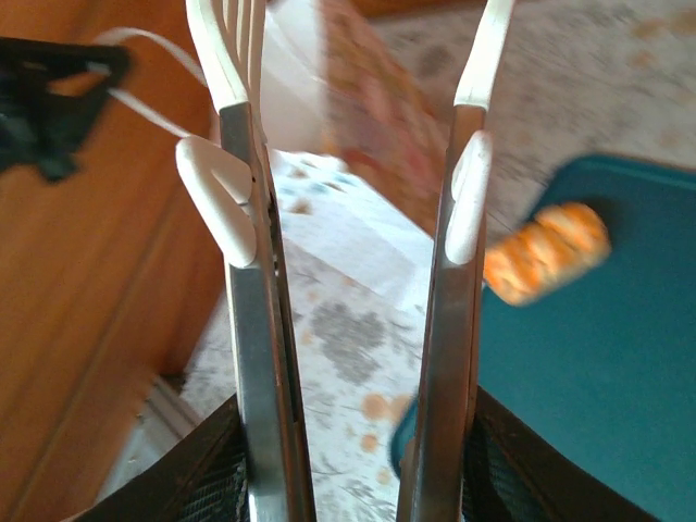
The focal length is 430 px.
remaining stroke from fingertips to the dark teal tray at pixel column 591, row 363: 21.5 centimetres
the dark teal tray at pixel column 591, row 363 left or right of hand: Right
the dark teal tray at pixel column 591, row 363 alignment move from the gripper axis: Right 20.6 centimetres / down 16.8 centimetres
